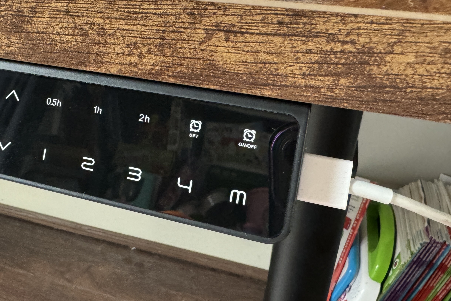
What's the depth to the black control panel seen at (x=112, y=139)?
12.0 in
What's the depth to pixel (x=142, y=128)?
11.8 in
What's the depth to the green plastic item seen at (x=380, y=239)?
20.1 in
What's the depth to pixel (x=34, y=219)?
28.9 in
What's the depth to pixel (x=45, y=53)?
11.2 in
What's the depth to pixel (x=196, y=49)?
10.4 in
